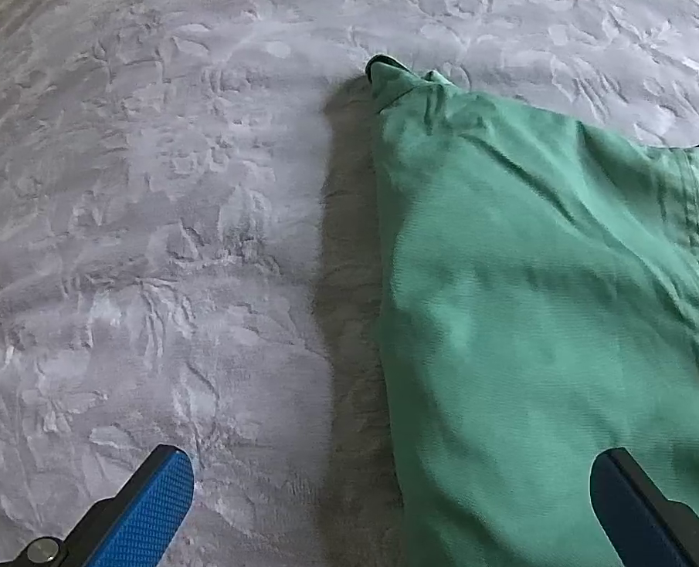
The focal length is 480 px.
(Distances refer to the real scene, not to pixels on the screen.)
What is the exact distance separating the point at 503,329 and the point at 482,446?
5.4 cm

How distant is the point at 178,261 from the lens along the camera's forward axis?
0.955 feet

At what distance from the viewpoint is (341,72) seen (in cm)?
33.3

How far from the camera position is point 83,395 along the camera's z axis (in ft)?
0.864

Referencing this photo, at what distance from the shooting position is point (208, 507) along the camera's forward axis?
0.232 metres

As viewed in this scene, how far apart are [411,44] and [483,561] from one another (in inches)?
13.84

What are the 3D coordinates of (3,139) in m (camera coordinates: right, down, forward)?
(-0.344, -0.146, 0.366)

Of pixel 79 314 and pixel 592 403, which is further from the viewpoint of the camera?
pixel 79 314

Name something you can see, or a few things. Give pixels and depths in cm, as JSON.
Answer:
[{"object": "bed", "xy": [113, 170], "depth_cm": 32.5}]

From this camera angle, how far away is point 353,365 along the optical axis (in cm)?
25.5

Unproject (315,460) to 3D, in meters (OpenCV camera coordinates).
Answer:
(-0.019, 0.092, 0.237)

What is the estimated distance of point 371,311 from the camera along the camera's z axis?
26.6cm

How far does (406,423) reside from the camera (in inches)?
8.02

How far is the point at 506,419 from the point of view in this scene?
189 mm

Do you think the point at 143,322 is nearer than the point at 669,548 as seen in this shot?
No

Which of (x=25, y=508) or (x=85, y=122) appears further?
(x=85, y=122)

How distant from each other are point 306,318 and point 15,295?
23.4cm

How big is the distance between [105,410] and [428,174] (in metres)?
0.232
